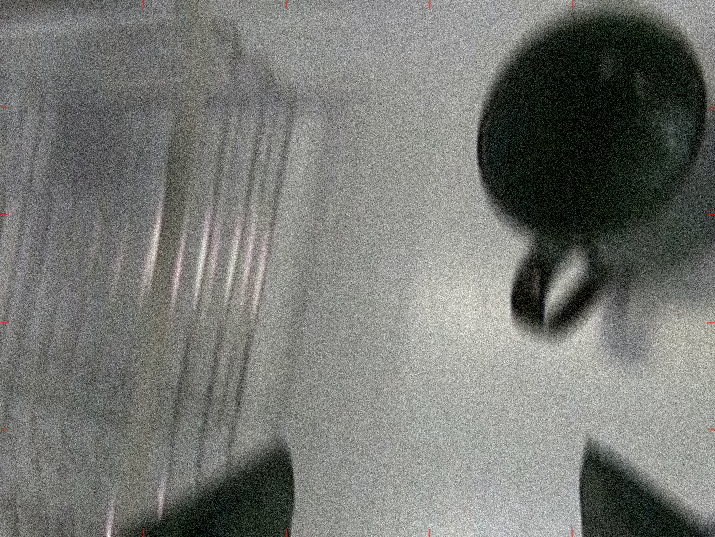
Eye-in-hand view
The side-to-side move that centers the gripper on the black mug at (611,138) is 7.6 cm to the right.
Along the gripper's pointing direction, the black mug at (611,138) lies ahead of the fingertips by 23.9 cm.
